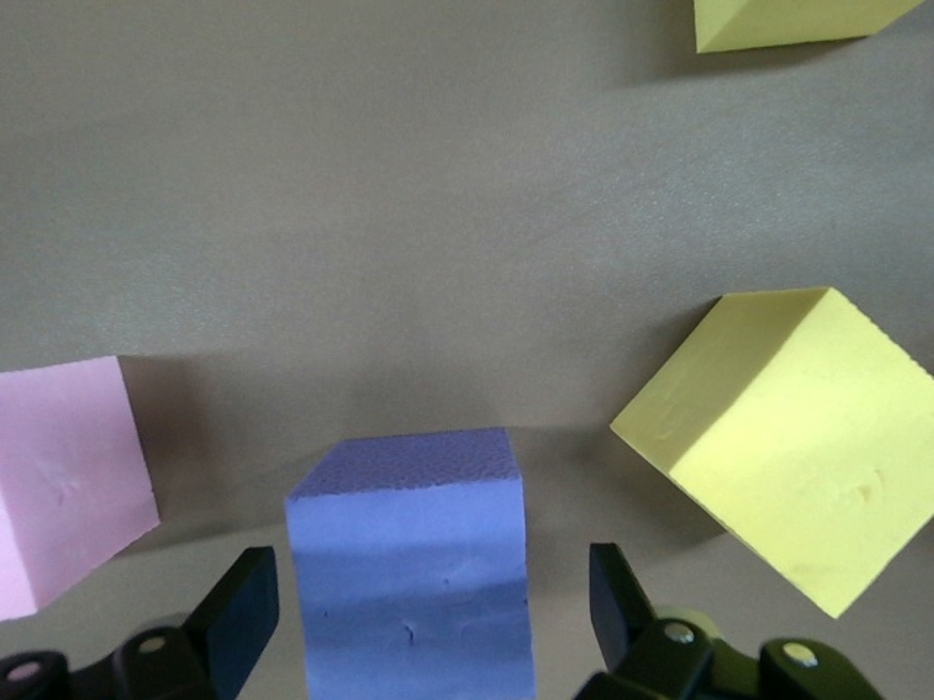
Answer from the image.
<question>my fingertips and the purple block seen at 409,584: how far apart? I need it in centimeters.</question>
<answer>~2.6 centimeters</answer>
